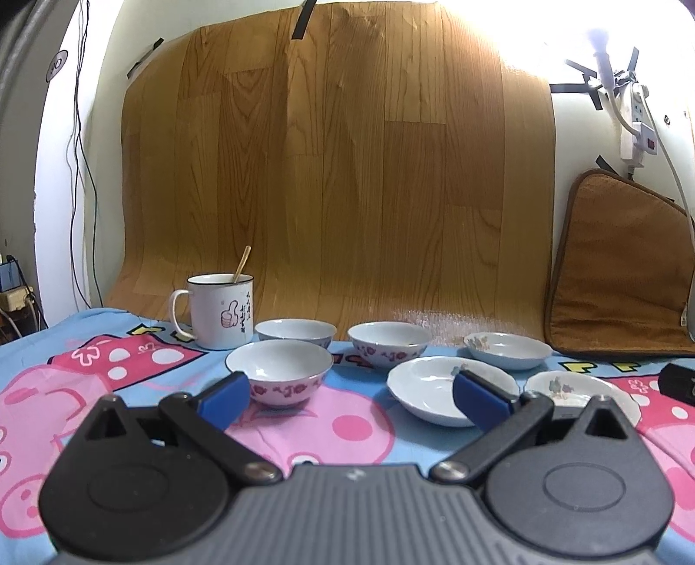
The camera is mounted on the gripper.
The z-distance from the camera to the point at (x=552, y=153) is 38.5 cm.
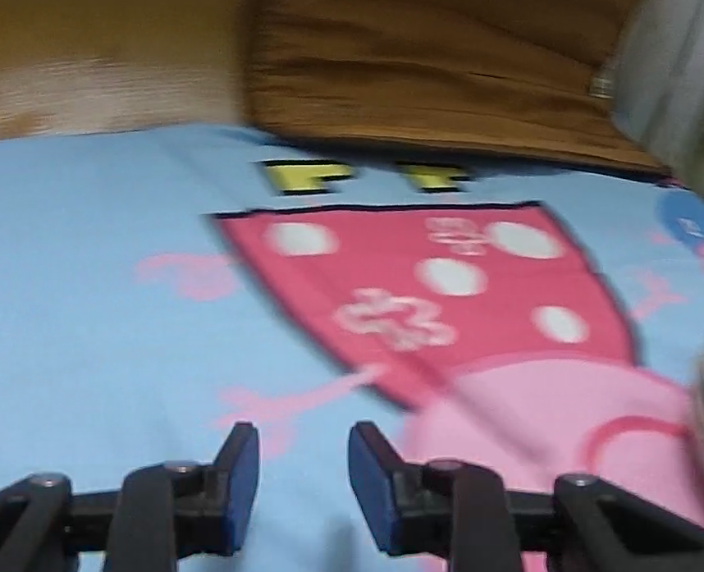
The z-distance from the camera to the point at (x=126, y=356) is 20.0 cm.
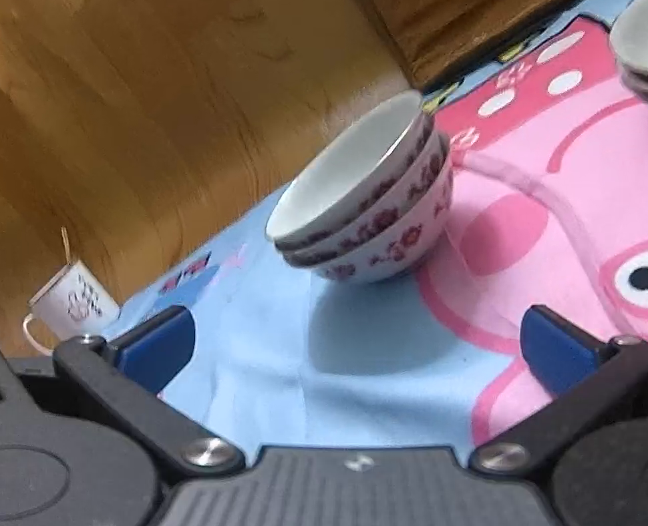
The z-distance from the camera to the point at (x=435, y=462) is 5.8 cm.
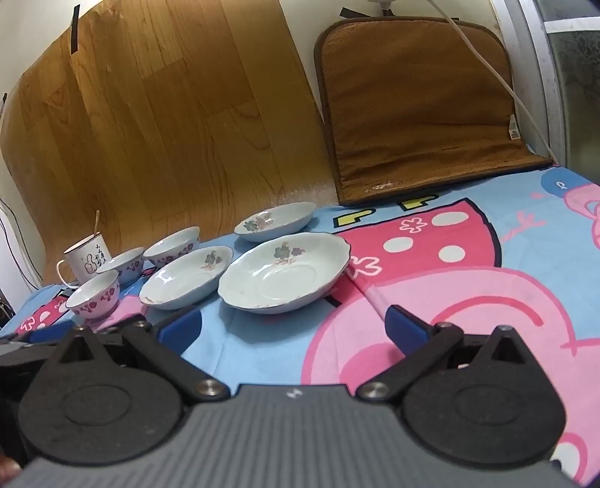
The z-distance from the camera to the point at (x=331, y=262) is 23.9 cm.
